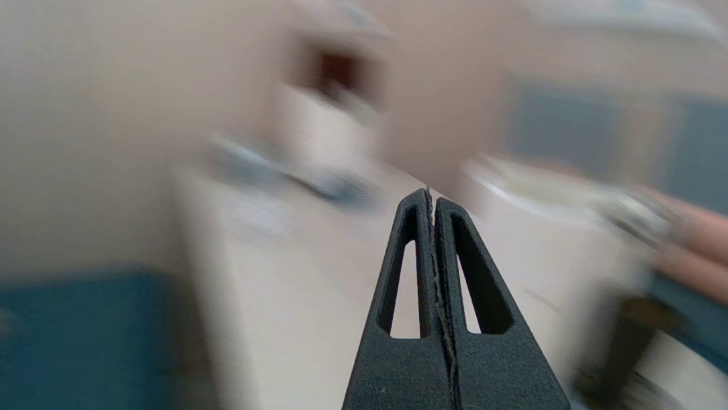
The surface at (x=642, y=350) is at a depth of 42 centimetres.
From the lens, the surface at (x=549, y=260) is about 47 centimetres away.
The offset in depth of the surface at (x=219, y=33) relative to the surface at (x=125, y=375) is 28 centimetres.
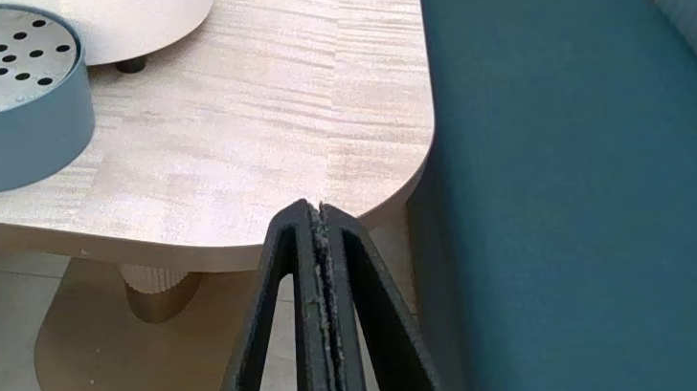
The surface at (x=470, y=2) is at a depth of 128 centimetres.
From the lens, the surface at (x=56, y=336) is about 103 centimetres away.
